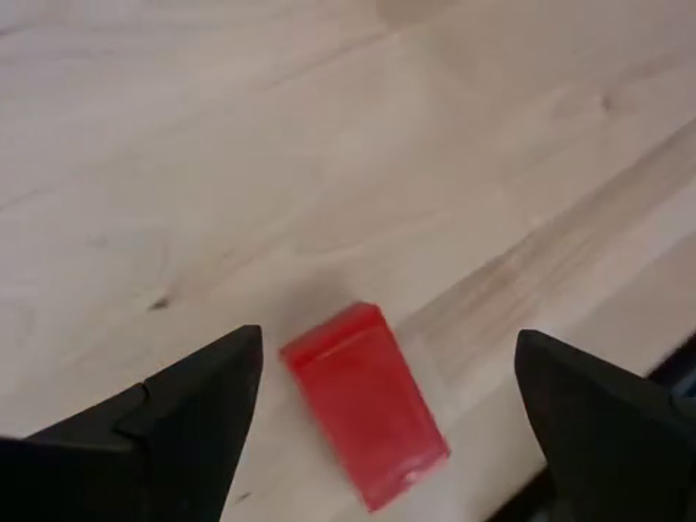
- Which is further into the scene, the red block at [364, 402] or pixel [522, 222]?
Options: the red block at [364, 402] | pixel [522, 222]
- pixel [522, 222]
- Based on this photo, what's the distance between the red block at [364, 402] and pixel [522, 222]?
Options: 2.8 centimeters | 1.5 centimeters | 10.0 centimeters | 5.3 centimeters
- 10.0 centimeters
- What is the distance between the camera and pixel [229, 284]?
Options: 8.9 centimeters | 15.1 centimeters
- 15.1 centimeters
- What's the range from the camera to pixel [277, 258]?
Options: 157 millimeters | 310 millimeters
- 157 millimeters
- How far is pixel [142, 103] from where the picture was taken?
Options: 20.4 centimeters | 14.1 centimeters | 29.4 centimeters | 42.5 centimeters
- 14.1 centimeters
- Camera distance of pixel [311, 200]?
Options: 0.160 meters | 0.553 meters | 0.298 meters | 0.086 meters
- 0.160 meters
